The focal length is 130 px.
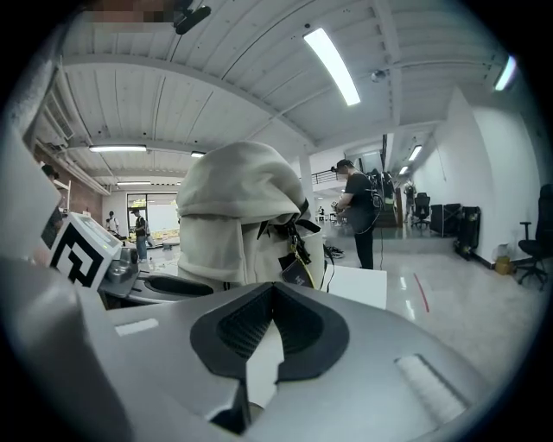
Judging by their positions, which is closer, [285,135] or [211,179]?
[211,179]

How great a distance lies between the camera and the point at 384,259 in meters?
2.091

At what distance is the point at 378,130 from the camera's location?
2.102 metres

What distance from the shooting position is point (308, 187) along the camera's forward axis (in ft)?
11.036

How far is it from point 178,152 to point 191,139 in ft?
1.409

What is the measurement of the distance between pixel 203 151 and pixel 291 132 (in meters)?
2.140

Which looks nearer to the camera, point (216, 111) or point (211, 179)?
point (211, 179)

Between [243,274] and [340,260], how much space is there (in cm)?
272.3

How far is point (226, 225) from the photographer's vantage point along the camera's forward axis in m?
0.179

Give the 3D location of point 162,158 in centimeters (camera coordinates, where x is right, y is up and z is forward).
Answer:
(-308.1, 168.3, 271.9)

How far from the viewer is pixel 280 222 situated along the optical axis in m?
0.244

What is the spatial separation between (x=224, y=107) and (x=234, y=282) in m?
2.613

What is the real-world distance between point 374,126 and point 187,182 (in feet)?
12.232

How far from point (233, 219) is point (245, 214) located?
2.0cm

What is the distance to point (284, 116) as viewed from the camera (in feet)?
6.993

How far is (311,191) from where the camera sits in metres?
3.359

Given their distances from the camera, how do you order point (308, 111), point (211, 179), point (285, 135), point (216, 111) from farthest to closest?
point (285, 135) → point (308, 111) → point (216, 111) → point (211, 179)

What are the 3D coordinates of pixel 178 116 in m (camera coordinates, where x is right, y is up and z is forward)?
(-1.668, 1.797, 1.574)

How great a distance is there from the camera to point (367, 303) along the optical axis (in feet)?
0.754

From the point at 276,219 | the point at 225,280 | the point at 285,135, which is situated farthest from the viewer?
the point at 285,135

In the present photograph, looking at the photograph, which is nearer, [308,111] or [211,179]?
[211,179]

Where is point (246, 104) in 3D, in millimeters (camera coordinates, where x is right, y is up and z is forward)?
(-417, 1732, 1557)

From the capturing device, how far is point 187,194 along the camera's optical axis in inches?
9.34
